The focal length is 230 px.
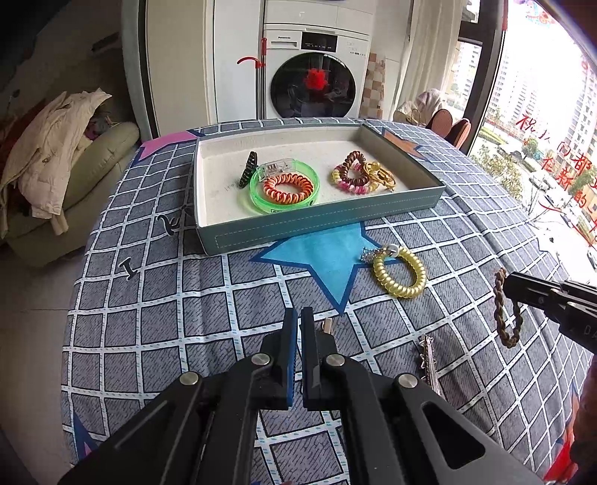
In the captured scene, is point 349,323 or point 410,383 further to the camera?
point 349,323

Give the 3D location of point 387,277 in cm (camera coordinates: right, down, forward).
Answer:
(7.4, 1.9, 18.6)

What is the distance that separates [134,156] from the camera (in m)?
0.33

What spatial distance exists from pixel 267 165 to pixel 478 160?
5293mm

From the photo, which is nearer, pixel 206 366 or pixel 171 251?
pixel 206 366

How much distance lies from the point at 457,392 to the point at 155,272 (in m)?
0.28

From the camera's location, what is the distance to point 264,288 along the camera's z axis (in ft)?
0.59

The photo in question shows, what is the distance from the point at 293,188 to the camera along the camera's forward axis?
26.1cm

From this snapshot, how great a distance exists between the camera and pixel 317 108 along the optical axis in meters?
1.15

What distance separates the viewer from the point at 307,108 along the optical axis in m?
1.14

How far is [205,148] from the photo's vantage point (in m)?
0.30

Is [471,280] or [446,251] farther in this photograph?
[446,251]

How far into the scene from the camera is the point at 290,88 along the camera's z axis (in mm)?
1030

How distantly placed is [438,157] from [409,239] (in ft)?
1.02

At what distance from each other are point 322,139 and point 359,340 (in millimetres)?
337

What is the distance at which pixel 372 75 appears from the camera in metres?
1.06

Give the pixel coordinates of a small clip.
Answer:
[327,327]

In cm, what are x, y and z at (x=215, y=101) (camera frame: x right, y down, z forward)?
(-48.3, -86.9, 102.6)
